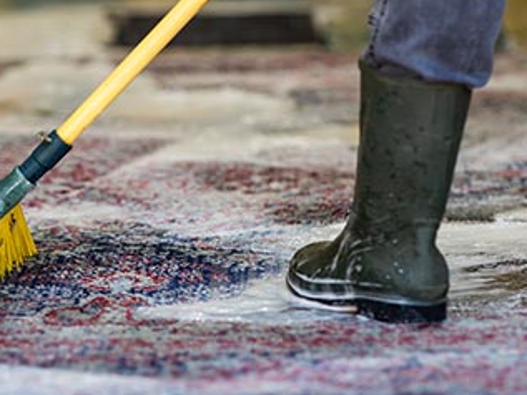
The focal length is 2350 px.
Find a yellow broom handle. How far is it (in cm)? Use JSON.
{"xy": [193, 2], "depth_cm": 327.6}
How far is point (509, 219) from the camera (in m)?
3.62
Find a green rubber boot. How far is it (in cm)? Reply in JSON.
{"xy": [393, 206], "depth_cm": 312.6}
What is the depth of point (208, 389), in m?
2.89
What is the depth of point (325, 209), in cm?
370.3
